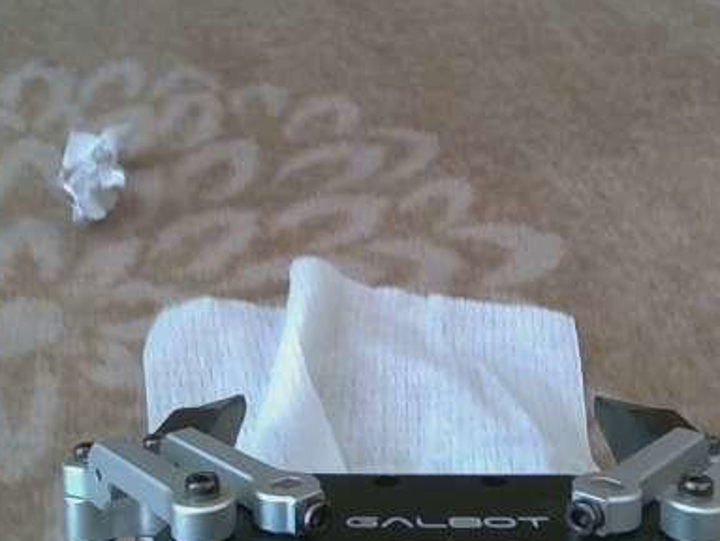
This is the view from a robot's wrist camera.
Give me the range from the camera to the spot at pixel (46, 138).
A) 18.9 centimeters
B) 152.1 centimeters
C) 37.8 centimeters
D) 75.9 centimeters
C

Which is farther out, the spot at pixel (438, 123) or the paper located at (378, 359)?
A) the spot at pixel (438, 123)
B) the paper located at (378, 359)
A

Which one is more distant from the lens: the spot at pixel (410, 32) or the white scrap located at (91, 175)?
A) the white scrap located at (91, 175)
B) the spot at pixel (410, 32)
B

Which one's nearer, the spot at pixel (615, 271) or the spot at pixel (363, 404)?
A) the spot at pixel (363, 404)
B) the spot at pixel (615, 271)
A

So how far away from us is the spot at pixel (307, 218) in this picture?
A) 34.3 centimeters
B) 22.6 centimeters
A

Along the viewing direction, how far away is the spot at pixel (179, 372)?
A) 14.1 centimeters
B) 50.2 centimeters
C) 26.6 centimeters
C

